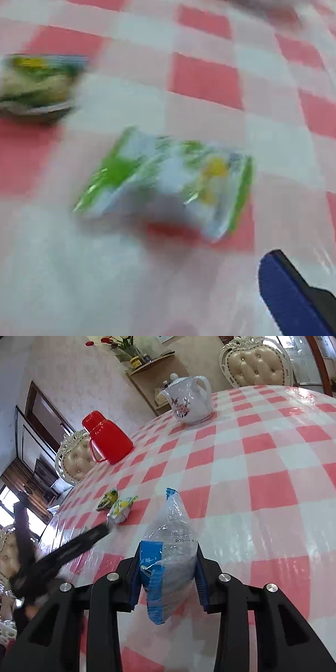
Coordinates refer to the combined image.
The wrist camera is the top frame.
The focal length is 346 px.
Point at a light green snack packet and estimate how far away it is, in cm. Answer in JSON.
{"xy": [168, 183], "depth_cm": 13.7}
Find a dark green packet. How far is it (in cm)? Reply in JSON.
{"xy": [36, 88], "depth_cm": 18.1}
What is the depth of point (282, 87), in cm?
25.9
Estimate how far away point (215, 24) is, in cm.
32.1
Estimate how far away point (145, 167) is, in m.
0.143
